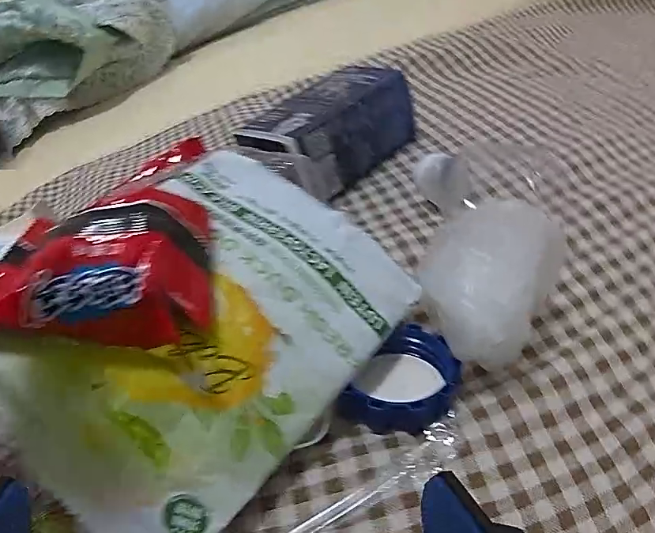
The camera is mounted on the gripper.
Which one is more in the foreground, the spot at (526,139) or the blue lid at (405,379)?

the blue lid at (405,379)

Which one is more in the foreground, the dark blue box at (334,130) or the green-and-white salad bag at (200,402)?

the green-and-white salad bag

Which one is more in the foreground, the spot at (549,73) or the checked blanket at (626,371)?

the checked blanket at (626,371)

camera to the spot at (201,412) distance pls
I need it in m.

0.158 m

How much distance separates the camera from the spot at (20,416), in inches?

5.3 in

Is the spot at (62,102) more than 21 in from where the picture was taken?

yes

